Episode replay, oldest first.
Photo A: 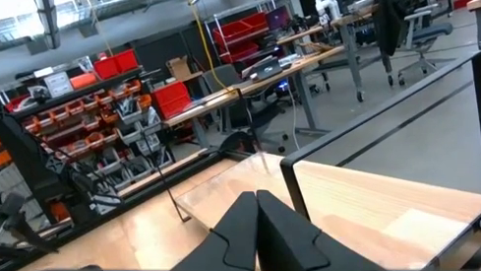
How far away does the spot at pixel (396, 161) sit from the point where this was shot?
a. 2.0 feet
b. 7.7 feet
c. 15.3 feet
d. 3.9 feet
b

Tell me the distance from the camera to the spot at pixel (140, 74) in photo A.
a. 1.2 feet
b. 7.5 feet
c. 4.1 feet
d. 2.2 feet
b

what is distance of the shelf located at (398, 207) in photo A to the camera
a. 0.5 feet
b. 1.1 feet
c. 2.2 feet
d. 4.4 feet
b

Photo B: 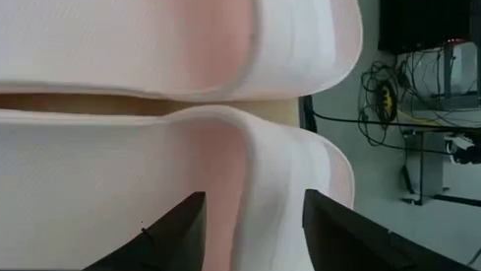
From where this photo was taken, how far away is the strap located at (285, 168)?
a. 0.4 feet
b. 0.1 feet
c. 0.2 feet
a

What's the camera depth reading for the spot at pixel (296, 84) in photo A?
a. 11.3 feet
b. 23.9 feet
a

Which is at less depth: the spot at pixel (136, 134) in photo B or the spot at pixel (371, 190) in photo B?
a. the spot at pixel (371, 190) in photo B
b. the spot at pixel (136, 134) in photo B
b

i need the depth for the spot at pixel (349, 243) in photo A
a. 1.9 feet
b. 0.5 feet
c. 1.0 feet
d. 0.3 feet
c

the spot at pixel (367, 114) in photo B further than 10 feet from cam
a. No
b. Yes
a

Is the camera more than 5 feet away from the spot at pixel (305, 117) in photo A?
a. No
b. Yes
b

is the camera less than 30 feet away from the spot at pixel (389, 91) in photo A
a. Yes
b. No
a

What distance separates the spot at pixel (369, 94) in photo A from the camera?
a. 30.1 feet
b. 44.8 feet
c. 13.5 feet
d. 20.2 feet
c

